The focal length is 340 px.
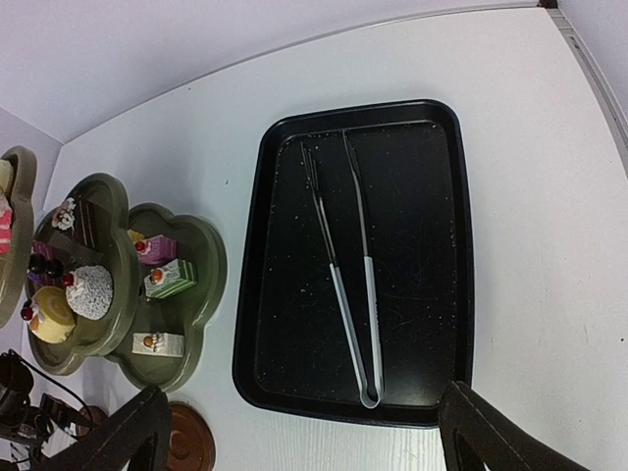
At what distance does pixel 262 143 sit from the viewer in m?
0.415

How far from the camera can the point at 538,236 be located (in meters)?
0.287

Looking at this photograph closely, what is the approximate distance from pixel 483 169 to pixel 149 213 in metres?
0.457

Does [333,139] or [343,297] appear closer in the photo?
[343,297]

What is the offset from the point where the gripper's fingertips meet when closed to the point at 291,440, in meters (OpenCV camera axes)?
(-0.016, 0.167, 0.224)

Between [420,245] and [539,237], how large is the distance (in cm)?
12.7

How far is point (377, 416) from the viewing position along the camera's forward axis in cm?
28.2

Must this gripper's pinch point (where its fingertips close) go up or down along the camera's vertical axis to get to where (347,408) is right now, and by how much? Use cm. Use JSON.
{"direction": "down", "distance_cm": 11.7}

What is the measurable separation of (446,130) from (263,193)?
0.230 m

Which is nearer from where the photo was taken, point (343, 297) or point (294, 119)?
point (343, 297)

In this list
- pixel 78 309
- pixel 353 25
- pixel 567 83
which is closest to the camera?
pixel 78 309

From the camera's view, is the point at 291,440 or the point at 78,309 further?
the point at 291,440

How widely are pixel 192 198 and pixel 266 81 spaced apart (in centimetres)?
21.1

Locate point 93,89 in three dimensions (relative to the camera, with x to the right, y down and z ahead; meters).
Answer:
(-0.451, -0.309, 0.570)

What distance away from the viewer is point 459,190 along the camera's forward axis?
12.42 inches

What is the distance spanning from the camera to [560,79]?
0.316m

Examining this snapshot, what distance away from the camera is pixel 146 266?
428 millimetres

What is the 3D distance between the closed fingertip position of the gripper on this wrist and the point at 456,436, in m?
0.046

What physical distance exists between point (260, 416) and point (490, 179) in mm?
361

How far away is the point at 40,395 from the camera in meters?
0.496

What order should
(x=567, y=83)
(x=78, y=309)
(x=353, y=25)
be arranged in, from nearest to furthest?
(x=78, y=309) < (x=567, y=83) < (x=353, y=25)

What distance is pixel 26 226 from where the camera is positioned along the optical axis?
0.631 ft

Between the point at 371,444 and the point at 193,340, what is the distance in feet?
0.777

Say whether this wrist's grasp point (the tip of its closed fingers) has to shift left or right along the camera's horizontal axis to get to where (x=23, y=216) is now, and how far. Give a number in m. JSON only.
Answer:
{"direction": "left", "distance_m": 0.213}

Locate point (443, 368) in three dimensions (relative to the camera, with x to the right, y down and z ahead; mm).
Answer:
(129, 126, 287)

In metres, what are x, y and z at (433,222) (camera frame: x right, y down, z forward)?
(0.130, -0.014, 0.333)

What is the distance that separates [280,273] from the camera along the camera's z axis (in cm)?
37.9
